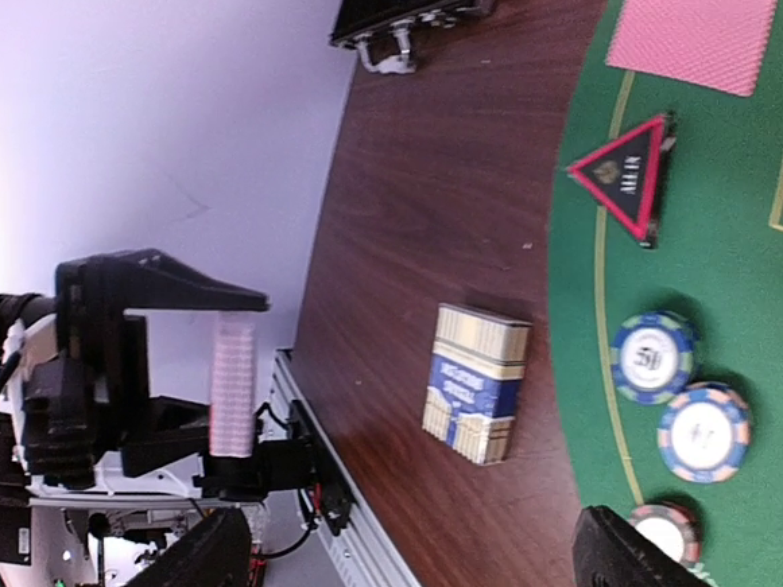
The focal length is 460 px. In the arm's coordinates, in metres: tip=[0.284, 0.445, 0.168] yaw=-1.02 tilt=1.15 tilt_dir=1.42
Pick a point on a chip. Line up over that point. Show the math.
Chip: pixel (704, 430)
Where the gripper would land: (687, 456)
Gap right in the picture ≈ 0.008 m
Gap up in the picture ≈ 0.011 m
Picture right, in the arm's axes = (cos(yaw), sin(yaw)) = (cos(-1.02), sin(-1.02)) = (0.523, -0.852)
Picture up, in the arm's axes = (-sin(yaw), cos(yaw)) = (0.852, 0.523)
Move = gap right × picture right + gap up × picture up = 0.008 × (0.523, -0.852) + 0.011 × (0.852, 0.523) = (0.014, -0.001) m
Goal = tip + move = (0.284, 0.445) + (0.014, -0.001) = (0.298, 0.444) m
Distance to move = √(0.014² + (-0.001)²) = 0.014 m
Already lined up (within 0.02 m)? 0.014 < 0.02, so yes
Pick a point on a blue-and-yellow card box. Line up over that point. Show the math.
Blue-and-yellow card box: pixel (480, 346)
Where the gripper would land: (687, 456)
Gap right in the picture ≈ -0.126 m
Gap up in the picture ≈ 0.061 m
Picture right, in the arm's axes = (cos(yaw), sin(yaw)) = (cos(-1.02), sin(-1.02)) = (0.523, -0.852)
Picture up, in the arm's axes = (-sin(yaw), cos(yaw)) = (0.852, 0.523)
Move = gap right × picture right + gap up × picture up = -0.126 × (0.523, -0.852) + 0.061 × (0.852, 0.523) = (-0.014, 0.139) m
Goal = tip + move = (0.284, 0.445) + (-0.014, 0.139) = (0.270, 0.584) m
Distance to move = √((-0.014)² + 0.139²) = 0.140 m
Already lined up (within 0.02 m)? 0.140 ≥ 0.02, so no
